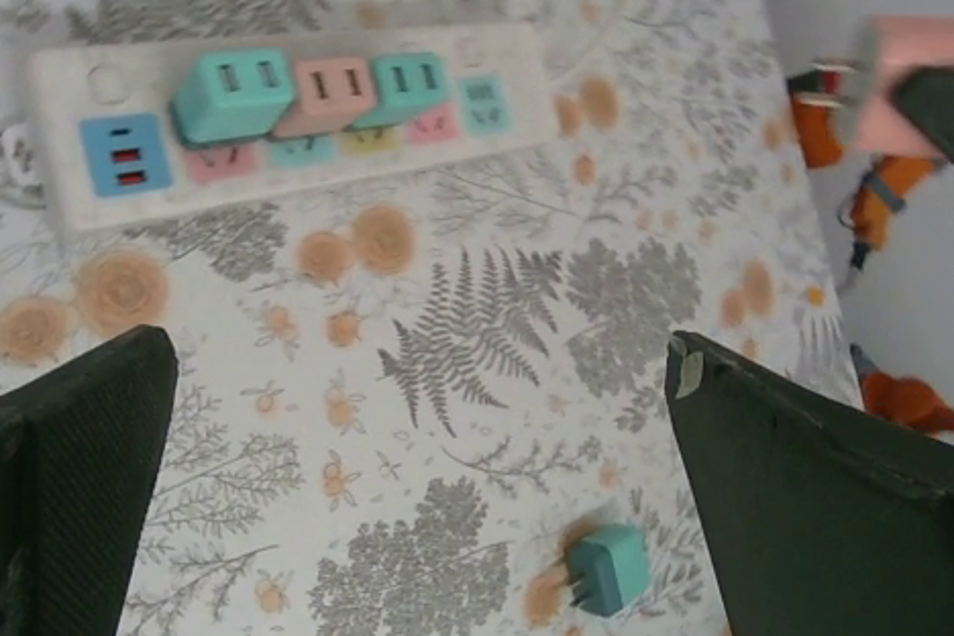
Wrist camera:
Which direction, right or left, is a sideways-moving arm going if it passes over the teal plug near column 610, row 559 before the white power strip?
a: left b: right
Answer: a
Stitching this image onto the right end of a panorama, would the white power strip sit nearer the stitch line than the far edge?
a: no b: yes
Answer: b
